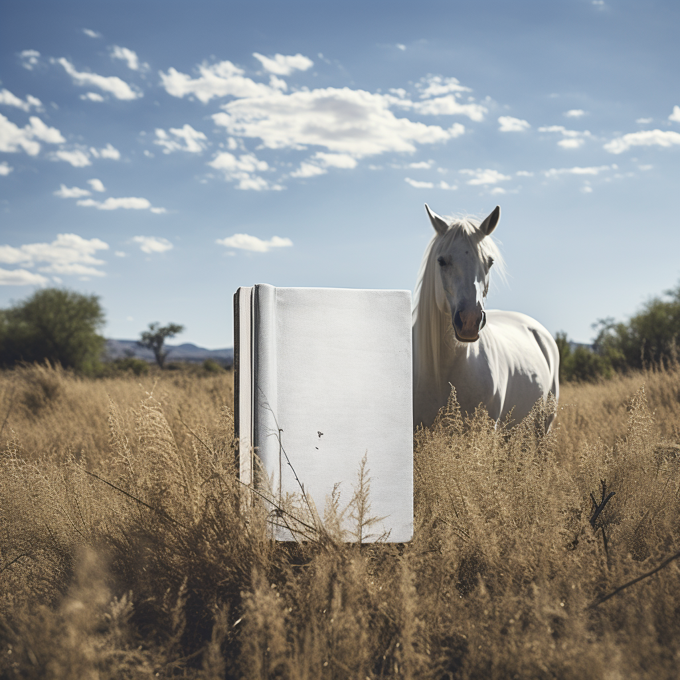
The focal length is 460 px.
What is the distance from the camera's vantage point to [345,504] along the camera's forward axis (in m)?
2.01

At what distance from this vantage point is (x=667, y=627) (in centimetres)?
156

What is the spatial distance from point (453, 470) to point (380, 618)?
3.00 feet

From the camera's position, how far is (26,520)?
2445 mm

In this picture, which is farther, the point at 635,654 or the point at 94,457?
the point at 94,457

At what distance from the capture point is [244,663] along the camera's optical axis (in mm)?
1510

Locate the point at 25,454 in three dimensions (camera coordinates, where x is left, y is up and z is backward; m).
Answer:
(2.83, -1.03, -4.11)

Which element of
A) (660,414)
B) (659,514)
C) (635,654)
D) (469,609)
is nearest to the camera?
(635,654)

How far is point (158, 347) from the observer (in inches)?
2608

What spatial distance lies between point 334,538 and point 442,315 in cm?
186

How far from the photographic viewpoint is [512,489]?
236cm

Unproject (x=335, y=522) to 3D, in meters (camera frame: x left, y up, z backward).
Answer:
(0.02, -0.75, -1.88)

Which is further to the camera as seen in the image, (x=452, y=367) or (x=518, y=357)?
(x=518, y=357)

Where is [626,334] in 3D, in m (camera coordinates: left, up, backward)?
(-13.94, 0.27, -22.22)

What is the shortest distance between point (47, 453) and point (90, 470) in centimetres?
87

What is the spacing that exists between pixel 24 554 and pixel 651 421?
3596mm

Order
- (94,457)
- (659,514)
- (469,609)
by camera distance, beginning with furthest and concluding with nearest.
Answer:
(94,457)
(659,514)
(469,609)

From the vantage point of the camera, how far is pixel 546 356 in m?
5.34

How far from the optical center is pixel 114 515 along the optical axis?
238cm

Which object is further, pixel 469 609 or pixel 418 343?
pixel 418 343

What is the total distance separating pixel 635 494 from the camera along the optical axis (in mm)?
2492

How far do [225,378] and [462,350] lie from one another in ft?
22.4

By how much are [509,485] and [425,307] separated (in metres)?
1.44
